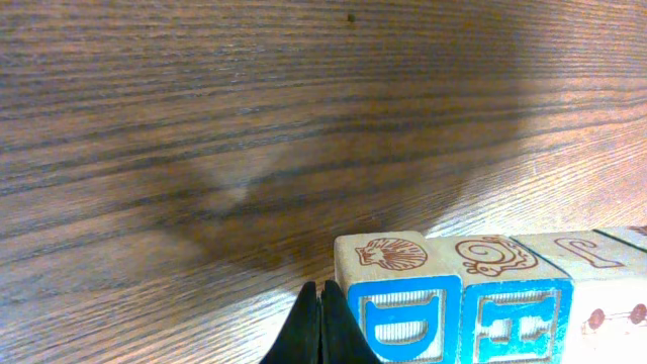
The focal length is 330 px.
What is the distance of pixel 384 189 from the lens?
0.387 feet

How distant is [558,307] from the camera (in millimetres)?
84

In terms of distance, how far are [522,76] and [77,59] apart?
166 mm

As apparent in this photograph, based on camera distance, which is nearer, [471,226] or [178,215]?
[178,215]

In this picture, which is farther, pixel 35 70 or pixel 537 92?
pixel 537 92

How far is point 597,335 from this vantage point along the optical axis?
0.288 feet

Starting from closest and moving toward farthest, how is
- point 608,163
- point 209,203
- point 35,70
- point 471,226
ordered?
point 35,70 < point 209,203 < point 471,226 < point 608,163

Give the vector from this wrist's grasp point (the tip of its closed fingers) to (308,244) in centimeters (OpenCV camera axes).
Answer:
(-0.4, -1.4, 1.0)

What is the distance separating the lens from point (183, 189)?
0.083 meters

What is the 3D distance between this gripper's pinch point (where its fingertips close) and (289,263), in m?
0.015

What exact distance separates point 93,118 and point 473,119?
13.2cm

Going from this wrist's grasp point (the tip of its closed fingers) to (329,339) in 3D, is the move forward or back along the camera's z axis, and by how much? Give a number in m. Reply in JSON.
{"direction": "back", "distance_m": 0.029}

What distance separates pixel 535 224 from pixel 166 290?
183mm

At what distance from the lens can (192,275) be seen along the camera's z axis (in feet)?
0.289

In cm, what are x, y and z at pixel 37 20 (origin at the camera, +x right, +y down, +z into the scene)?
(-5.7, -3.2, 6.4)

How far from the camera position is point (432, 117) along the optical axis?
0.124 m

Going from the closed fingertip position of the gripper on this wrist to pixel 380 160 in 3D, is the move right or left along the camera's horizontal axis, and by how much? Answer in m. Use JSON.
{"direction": "right", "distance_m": 0.021}

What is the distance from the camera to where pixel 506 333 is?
8.5 centimetres

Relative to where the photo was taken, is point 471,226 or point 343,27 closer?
point 343,27

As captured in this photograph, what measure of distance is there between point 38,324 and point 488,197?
6.41 inches

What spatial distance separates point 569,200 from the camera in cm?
19.5

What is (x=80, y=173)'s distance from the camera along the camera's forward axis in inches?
2.82

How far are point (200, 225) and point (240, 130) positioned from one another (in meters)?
0.027

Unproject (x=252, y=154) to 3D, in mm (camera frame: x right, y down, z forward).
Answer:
(-20, -8, 91)

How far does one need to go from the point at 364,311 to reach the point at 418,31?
0.094 meters

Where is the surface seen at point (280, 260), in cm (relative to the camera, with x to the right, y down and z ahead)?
(-1.3, 2.4, 10.1)

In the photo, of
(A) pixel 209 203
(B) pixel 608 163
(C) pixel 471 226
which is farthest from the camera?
(B) pixel 608 163
